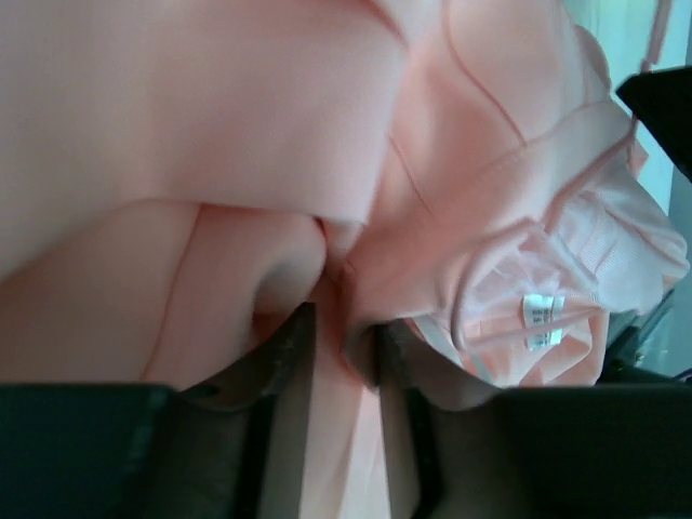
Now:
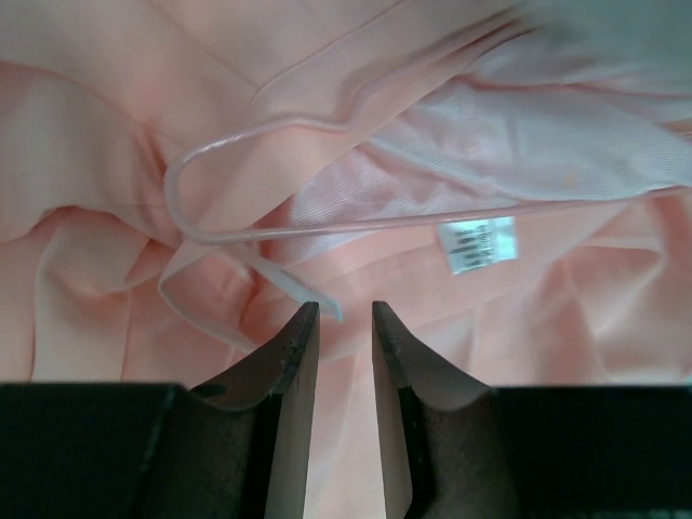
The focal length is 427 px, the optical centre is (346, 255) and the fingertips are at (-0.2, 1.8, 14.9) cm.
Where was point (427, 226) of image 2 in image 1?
[519, 299]
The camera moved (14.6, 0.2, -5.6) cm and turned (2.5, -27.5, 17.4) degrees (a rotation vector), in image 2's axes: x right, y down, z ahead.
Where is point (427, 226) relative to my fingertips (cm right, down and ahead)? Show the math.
Same point in image 1: (519, 299)
Lens distortion: small
With the camera's turn undone = (519, 299) rotated by (-2.5, 27.5, -17.4) degrees = (857, 223)
Disparity in x = 857 − 427 = 430 px
Pixels from centre = 857 − 346 = 511 px
Depth = (focal length × move right − pixels from centre × move ahead) / disparity = (427 × 14.6 − 511 × (-5.6)) / 430 = (6234.2 − (-2861.6)) / 430 = 9095.8 / 430 = 21.2 cm
Right of the camera = (x − centre x) × depth / focal length = (427 − 346) × 21.2 / 427 = 4.0 cm
Down from the camera = (y − centre y) × depth / focal length = (226 − 255) × 21.2 / 427 = -1.4 cm
From the fingertips = (right, down, depth) − fingertips = (4.0, -1.4, 21.2) − (-0.2, 1.8, 14.9) = (4.2, -3.2, 6.3) cm
Between the fingers? no
